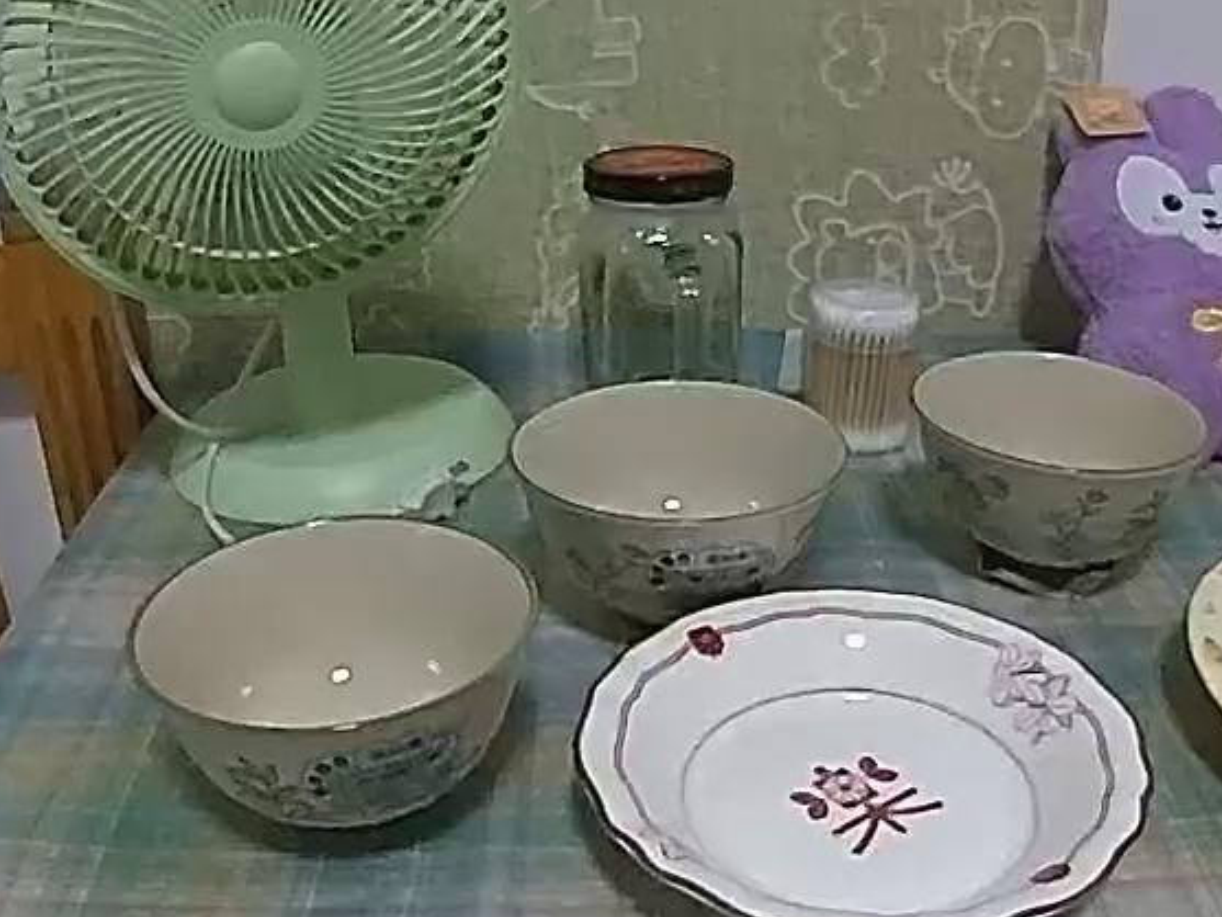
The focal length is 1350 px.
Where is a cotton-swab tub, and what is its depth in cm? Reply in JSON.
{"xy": [863, 365], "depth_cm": 63.9}
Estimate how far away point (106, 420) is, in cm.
75.6
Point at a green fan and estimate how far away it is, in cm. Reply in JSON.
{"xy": [249, 134], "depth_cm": 47.0}
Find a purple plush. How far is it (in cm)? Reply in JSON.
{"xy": [1192, 266], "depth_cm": 62.4}
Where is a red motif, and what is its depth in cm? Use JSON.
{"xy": [867, 784], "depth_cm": 43.1}
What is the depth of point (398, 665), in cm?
45.0
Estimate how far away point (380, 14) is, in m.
0.462
